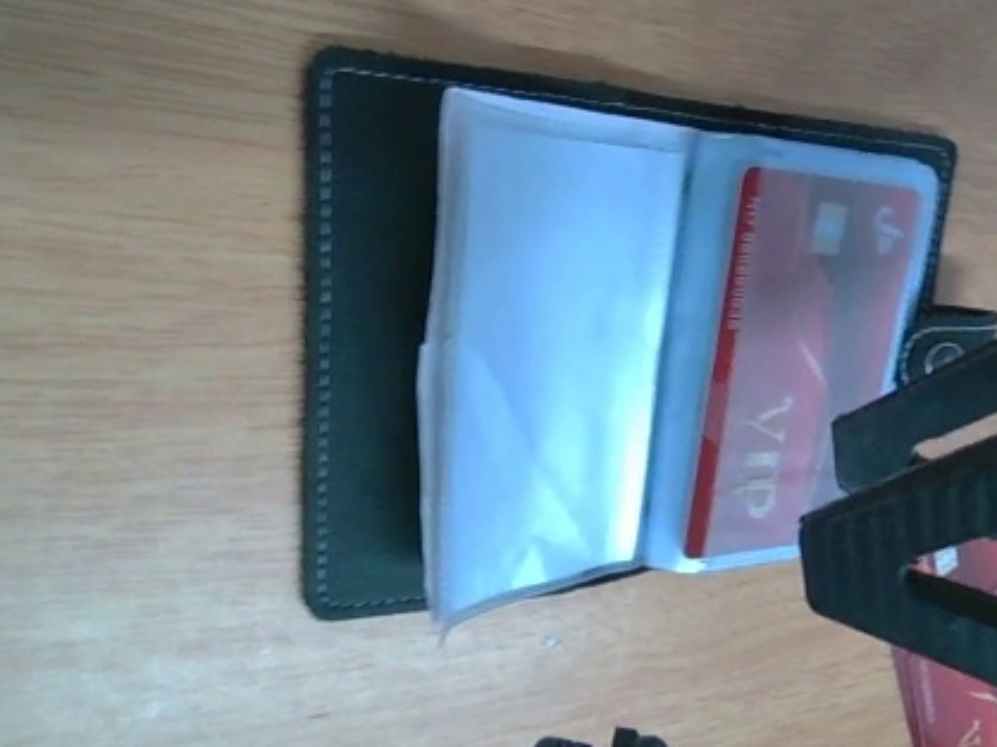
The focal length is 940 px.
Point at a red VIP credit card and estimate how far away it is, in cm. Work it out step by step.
Location: (816, 297)
Opposite edges: (777, 544), (834, 181)
Size in the image = √((834 - 777)² + (544 - 181)²) = 367 px
Physical size ≈ 8.3 cm
Depth = focal length · physical size / size in the image = 940 · 8.3 / 367 = 21.3 cm
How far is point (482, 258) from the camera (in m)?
0.16
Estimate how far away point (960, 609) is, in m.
0.13
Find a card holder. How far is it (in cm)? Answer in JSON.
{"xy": [370, 103], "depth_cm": 15.8}
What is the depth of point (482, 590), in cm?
18.7
